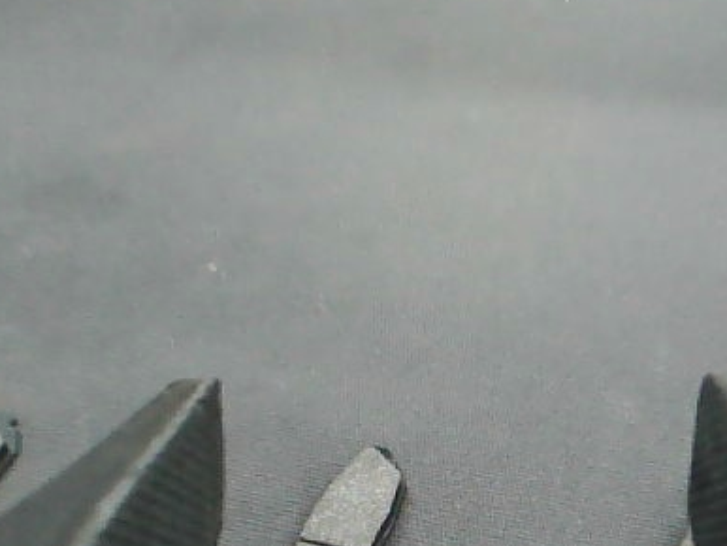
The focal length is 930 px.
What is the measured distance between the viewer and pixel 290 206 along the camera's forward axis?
61.3 cm

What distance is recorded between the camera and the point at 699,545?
12.2 cm

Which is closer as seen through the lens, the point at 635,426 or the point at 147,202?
the point at 635,426

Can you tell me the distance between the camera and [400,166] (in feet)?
2.086

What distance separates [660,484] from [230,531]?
202mm

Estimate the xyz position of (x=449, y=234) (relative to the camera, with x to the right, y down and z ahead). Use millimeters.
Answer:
(54, -24, 582)

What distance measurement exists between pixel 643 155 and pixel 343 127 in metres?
0.215

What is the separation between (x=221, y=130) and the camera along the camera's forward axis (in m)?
0.683

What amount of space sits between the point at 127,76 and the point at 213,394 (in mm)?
663

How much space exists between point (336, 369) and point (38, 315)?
0.180m

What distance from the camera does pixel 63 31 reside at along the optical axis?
0.806 meters

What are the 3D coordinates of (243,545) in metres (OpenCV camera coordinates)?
(-0.053, 0.124, 0.442)

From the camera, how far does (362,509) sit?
44.0cm

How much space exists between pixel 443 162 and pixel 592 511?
28.0 cm

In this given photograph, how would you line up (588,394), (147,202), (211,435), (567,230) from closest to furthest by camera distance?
(211,435) < (588,394) < (567,230) < (147,202)

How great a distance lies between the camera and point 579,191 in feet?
1.975

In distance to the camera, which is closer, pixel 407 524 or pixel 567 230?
pixel 407 524

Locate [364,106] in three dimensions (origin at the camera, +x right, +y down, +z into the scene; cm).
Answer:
(0.0, -12.5, 69.2)

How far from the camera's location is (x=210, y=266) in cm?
57.8

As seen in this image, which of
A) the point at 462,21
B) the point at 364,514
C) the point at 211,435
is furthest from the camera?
the point at 462,21

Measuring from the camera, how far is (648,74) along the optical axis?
698 mm

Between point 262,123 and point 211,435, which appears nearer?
point 211,435

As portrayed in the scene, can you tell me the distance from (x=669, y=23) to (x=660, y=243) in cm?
28.1
